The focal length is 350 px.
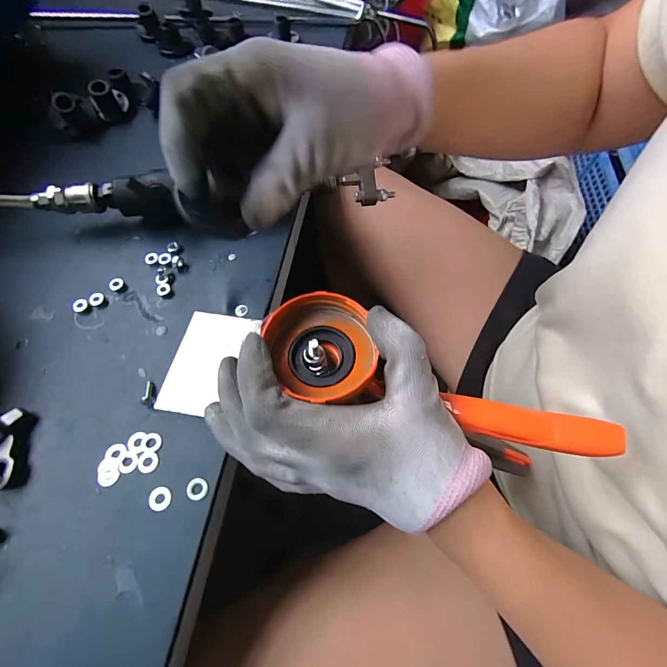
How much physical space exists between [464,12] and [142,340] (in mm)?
794

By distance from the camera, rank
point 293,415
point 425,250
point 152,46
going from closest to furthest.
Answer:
point 293,415 < point 425,250 < point 152,46

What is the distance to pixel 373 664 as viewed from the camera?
0.709 ft

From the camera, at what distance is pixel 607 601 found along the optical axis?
17.1cm

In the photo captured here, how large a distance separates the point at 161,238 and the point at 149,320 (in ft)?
0.265

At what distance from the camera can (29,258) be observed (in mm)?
290

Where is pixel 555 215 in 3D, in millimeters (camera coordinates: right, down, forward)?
(351, -186, 548)

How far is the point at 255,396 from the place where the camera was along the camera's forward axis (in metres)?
0.161

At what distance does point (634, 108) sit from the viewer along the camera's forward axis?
0.830ft

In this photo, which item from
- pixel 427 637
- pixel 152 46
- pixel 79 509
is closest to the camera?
pixel 79 509

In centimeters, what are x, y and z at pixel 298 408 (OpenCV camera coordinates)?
(-1.6, 3.6, 16.4)

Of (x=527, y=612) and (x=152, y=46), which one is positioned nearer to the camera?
(x=527, y=612)

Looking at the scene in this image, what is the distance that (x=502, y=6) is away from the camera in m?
0.743

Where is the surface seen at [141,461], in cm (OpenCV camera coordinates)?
(-11.8, 7.8, 21.3)

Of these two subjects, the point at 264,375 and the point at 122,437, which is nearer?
the point at 264,375

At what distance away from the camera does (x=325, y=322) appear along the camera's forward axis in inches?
8.22

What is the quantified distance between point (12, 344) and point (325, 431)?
0.810 feet

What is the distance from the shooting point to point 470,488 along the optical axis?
16.2 cm

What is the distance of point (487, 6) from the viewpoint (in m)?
0.609

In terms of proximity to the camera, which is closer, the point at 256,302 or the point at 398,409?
the point at 398,409

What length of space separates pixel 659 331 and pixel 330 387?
0.562 ft

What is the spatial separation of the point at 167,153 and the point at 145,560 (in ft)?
0.689

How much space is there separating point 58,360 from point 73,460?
0.249ft
